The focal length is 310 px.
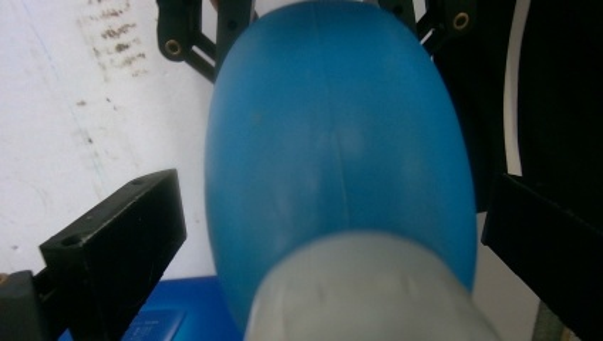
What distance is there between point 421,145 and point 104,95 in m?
0.267

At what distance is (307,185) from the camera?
0.068 meters

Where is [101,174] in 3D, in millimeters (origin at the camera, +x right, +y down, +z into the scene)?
(-178, 4, 274)

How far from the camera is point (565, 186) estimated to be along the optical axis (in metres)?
0.310

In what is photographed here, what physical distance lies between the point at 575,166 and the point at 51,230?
512mm

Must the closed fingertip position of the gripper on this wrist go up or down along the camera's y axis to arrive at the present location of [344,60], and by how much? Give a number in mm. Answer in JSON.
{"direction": "up", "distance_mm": 34}

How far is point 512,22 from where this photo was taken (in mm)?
282

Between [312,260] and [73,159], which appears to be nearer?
[312,260]

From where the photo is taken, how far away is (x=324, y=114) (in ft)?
0.231

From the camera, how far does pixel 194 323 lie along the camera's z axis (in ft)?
0.822

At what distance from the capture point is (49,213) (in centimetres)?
28.9

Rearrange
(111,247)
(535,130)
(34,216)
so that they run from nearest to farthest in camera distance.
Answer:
(111,247)
(34,216)
(535,130)

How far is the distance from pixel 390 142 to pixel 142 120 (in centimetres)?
24.4

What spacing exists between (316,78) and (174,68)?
0.676 ft

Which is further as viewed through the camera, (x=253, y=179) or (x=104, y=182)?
(x=104, y=182)

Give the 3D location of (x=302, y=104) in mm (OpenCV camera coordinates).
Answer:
(0, -15, 72)

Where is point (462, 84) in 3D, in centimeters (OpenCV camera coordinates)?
(17.5, -9.2, 32.9)

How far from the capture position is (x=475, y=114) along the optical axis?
33.9 cm

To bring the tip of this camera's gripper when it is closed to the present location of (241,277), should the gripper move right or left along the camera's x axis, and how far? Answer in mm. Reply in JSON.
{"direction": "left", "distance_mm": 25}

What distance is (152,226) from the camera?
0.079 m

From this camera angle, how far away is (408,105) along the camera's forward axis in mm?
71

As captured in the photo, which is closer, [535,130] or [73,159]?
[73,159]

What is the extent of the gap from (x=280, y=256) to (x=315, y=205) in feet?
0.045

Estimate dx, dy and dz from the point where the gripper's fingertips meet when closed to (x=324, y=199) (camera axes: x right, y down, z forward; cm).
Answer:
(-0.5, 0.0, -4.5)

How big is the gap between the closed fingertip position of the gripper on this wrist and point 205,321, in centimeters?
20.2

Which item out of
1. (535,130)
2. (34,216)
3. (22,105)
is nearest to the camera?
(22,105)

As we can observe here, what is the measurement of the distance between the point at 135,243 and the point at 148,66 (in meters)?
0.213
